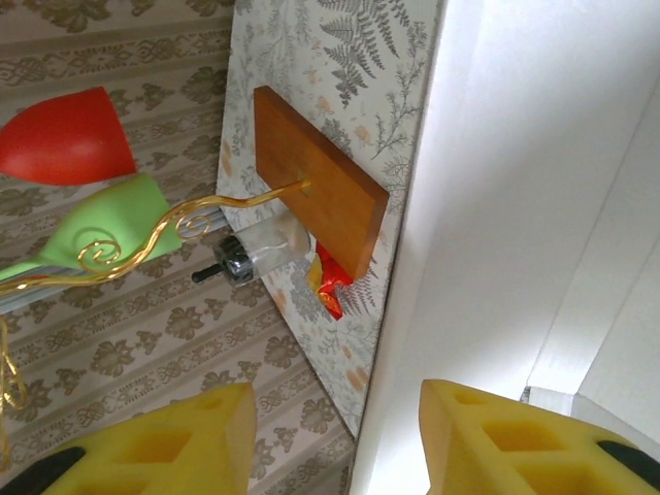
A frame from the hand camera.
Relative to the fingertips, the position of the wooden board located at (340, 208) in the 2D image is higher.
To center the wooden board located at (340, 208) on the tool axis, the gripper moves 0.009 m right and 0.063 m down.
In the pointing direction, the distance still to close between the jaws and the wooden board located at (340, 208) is 0.309 m.
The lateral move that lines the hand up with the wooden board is 0.009 m right.
